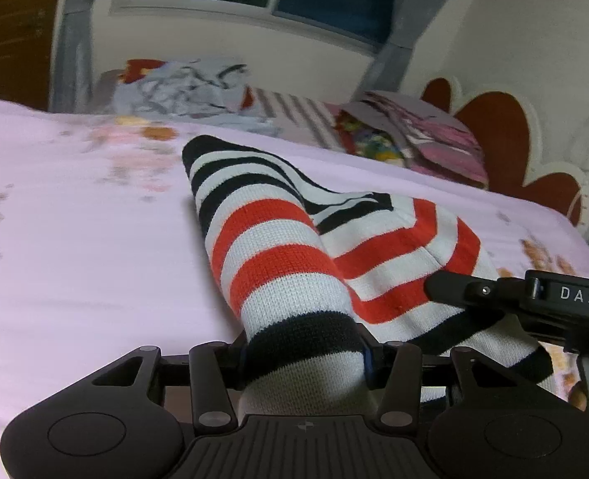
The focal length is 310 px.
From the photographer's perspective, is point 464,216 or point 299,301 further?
point 464,216

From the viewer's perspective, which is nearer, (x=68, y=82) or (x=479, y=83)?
(x=68, y=82)

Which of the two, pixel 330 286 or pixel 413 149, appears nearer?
pixel 330 286

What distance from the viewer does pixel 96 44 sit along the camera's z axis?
116.2 centimetres

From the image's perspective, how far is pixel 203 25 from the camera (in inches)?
51.76

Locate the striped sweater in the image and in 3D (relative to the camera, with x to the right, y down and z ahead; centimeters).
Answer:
[307, 250], at (0.6, 0.5, 15.0)

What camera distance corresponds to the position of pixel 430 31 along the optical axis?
155.1 centimetres

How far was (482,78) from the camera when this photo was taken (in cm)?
140.9

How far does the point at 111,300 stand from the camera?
22.1 cm

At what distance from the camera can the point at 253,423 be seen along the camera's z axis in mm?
59

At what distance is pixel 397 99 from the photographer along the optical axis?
1250mm

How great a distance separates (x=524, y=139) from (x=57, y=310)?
5.623 ft

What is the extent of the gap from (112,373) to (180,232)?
0.776 feet

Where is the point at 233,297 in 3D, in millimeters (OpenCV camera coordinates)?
(-29, 27, 144)

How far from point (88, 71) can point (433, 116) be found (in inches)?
68.37

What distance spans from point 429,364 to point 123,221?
0.299 metres

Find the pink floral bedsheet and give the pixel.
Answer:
(78, 258)

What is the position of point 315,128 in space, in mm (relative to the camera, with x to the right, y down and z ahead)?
(94, -518, 1384)

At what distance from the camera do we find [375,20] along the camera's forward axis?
1.532 meters
